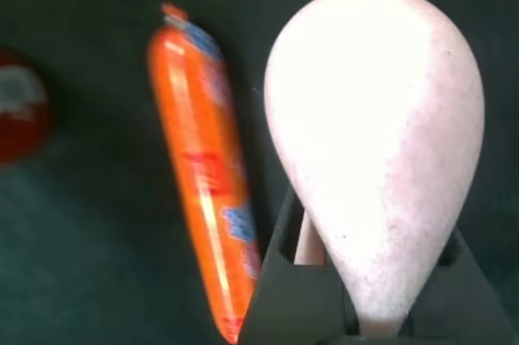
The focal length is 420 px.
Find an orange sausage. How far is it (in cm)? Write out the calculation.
Location: (192, 91)
Edge pixels: (177, 180), (242, 163)
Apparent size = √((242 - 177)² + (180 - 163)²) = 67 px
Actual size ≈ 3.0 cm
Depth = focal length · actual size / apparent size = 420 · 3.0 / 67 = 18.8 cm
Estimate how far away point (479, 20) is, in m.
0.185
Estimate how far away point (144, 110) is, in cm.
20.0
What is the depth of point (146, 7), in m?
0.185
